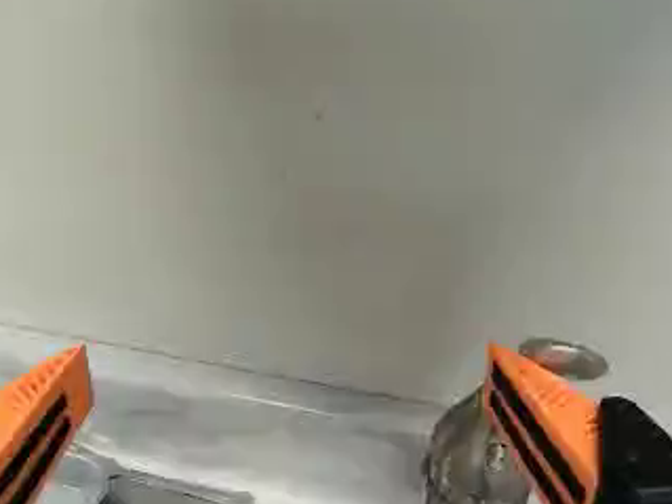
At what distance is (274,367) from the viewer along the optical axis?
0.38m

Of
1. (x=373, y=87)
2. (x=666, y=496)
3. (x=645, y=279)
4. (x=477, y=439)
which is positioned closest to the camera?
(x=666, y=496)

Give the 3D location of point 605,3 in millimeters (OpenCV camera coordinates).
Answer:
(121, -112, 235)

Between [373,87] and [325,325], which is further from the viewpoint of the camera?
[325,325]

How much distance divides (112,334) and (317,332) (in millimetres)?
171

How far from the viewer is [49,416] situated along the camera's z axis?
0.14 m

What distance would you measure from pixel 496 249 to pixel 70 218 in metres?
0.29

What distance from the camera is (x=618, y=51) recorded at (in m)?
0.24

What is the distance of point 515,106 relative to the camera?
0.861 ft

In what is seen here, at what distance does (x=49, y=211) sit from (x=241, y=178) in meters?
0.15

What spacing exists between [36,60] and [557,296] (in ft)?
1.13

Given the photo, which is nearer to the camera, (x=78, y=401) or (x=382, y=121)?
(x=78, y=401)

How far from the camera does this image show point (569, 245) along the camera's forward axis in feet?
0.97

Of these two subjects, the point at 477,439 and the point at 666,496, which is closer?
the point at 666,496

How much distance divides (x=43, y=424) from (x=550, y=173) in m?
0.26

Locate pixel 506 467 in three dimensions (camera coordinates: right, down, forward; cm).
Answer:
(7.4, 9.4, 22.8)

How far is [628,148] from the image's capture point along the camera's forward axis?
265 mm

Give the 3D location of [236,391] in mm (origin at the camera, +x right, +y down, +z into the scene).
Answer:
(-76, 107, 377)

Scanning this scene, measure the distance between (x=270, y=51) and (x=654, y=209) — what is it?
0.22 m

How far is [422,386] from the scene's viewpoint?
1.202 feet

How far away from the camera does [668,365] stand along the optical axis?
326 mm

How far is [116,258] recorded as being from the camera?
352 mm

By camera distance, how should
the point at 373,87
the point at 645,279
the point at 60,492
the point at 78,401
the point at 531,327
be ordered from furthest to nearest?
the point at 60,492, the point at 531,327, the point at 645,279, the point at 373,87, the point at 78,401
